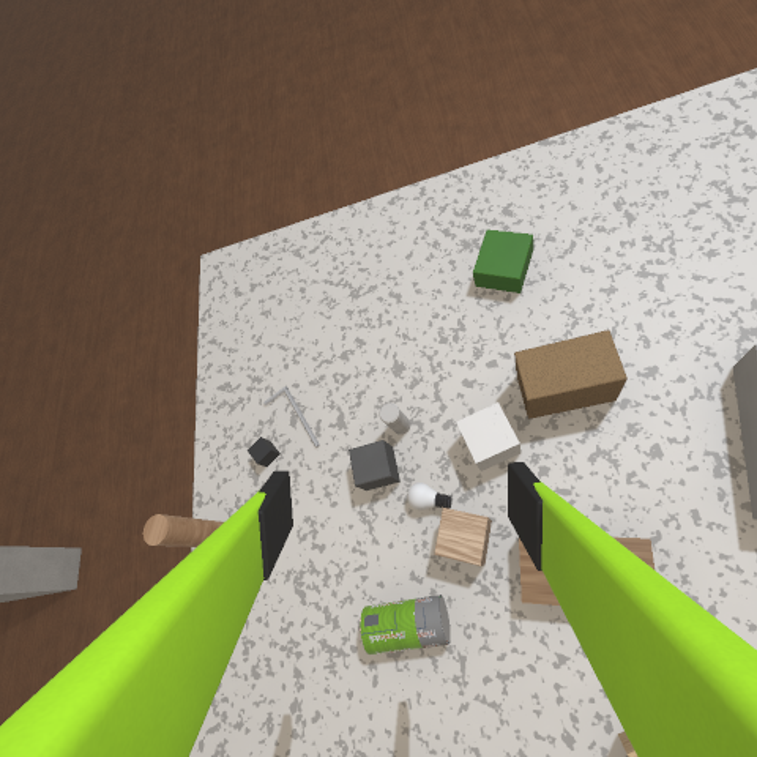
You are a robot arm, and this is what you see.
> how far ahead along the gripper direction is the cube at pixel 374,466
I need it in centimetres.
approx. 22.4 cm
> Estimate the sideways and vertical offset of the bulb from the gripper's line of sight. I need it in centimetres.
right 2.6 cm, down 9.1 cm
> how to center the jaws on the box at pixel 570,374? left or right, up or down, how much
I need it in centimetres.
right 12.9 cm, up 1.1 cm
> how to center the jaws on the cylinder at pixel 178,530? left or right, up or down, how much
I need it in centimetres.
left 17.1 cm, down 11.3 cm
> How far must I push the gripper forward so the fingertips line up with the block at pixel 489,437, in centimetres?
approx. 20.5 cm
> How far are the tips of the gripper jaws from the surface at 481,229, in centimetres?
approx. 38.5 cm
